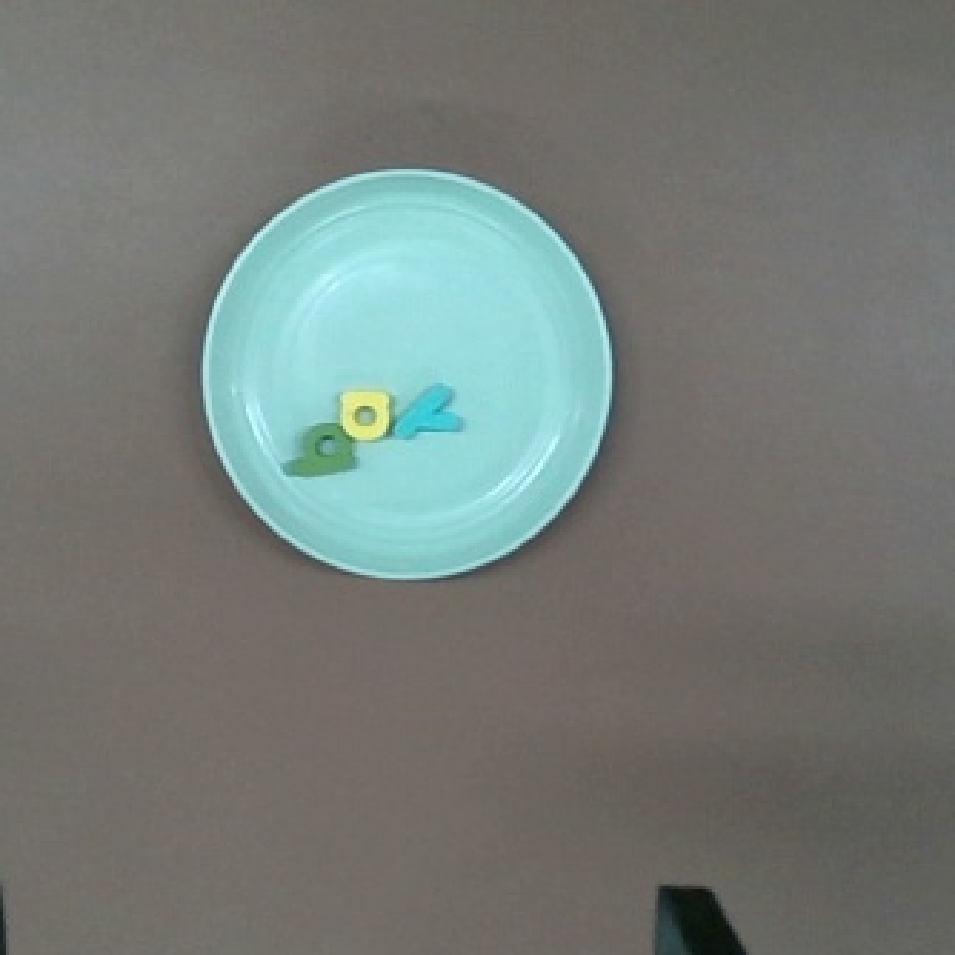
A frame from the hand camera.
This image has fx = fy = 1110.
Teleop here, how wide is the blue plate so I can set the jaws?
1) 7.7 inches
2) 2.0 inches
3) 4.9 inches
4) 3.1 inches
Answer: 1
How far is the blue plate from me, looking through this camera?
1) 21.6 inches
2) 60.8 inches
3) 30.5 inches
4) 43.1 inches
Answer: 1
